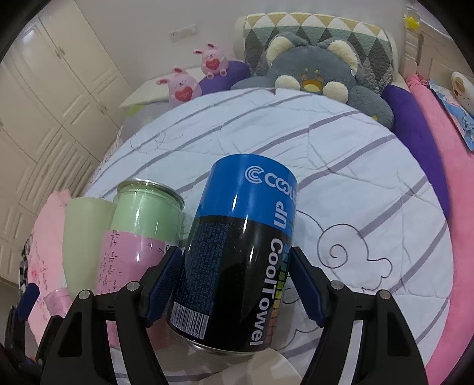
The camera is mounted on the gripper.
Question: Horizontal direction for moving the blue-and-black can at [226, 298] to the grey plush bear at [328, 68]? (left/right)
Answer: right

Question: Does the blue-and-black can at [226, 298] measure more than 0.1 metres in width?
Answer: No.

Question: compared to the grey plush bear at [328, 68], is the blue-and-black can at [226, 298] farther from or closer to the camera?
Answer: closer

Question: When the grey plush bear at [328, 68] is moved to the blue-and-black can at [226, 298], is the motion up or down in the image?
Answer: down

